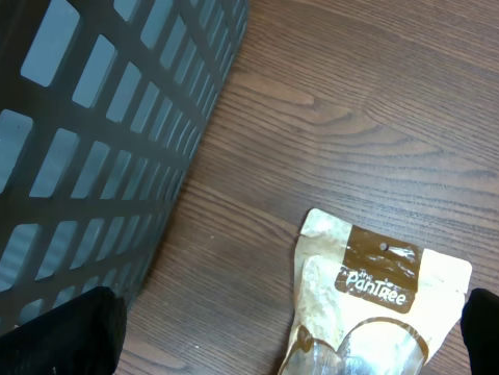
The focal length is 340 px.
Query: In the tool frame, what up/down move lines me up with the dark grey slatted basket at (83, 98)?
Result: up by 47 mm
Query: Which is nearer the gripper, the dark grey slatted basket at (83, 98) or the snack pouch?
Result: dark grey slatted basket
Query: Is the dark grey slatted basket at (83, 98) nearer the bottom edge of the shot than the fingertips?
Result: no
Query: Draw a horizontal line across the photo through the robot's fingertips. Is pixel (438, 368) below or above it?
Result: below
